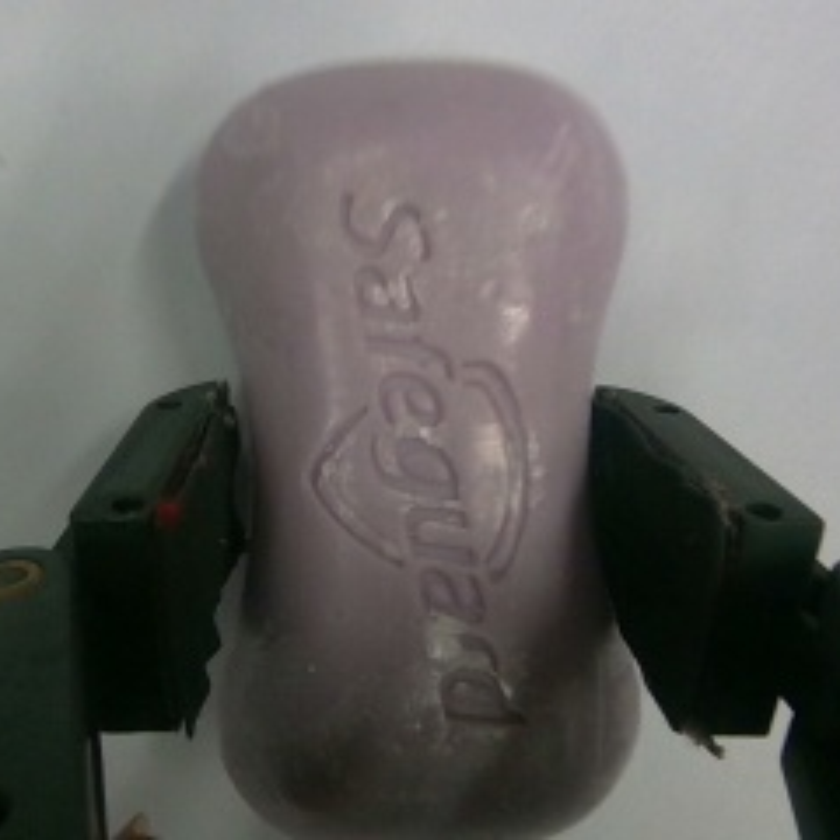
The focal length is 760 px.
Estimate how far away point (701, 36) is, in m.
0.108
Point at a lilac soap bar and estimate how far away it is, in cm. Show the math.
Location: (414, 183)
Edge pixels: (249, 455), (585, 446)
Span in pixels = √((585 − 249)² + (455 − 446)²) = 336 px
Actual span ≈ 3.6 cm
Distance from the camera = focal length × actual span / span in pixels = 760 × 3.6 / 336 = 8.1 cm
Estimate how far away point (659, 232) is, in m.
0.110
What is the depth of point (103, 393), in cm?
10.9
